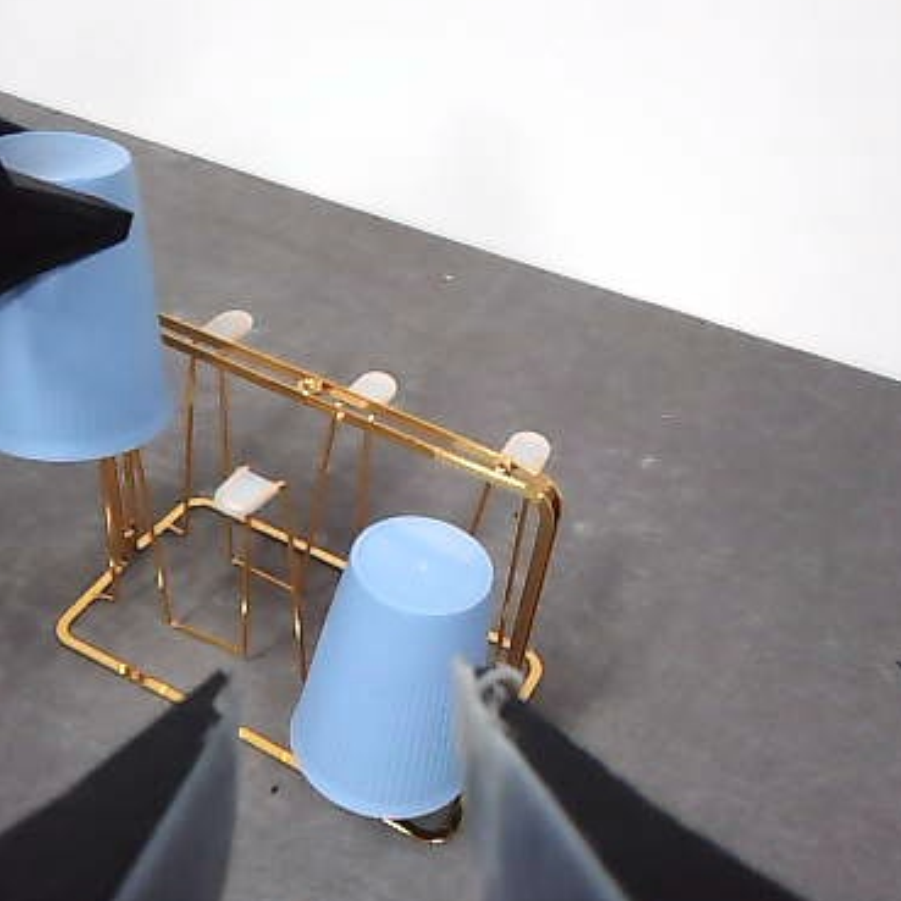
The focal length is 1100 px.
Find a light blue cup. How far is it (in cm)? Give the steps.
Location: (374, 731)
Opposite edges: (364, 814), (424, 517)
Size in pixels = √((424 − 364)² + (814 − 517)²) = 303 px
Physical size ≈ 12.6 cm
Depth = focal length × physical size / size in pixels = 1100 × 12.6 / 303 = 45.7 cm
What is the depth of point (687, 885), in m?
0.084
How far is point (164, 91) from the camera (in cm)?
92.8
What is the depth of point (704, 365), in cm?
78.2
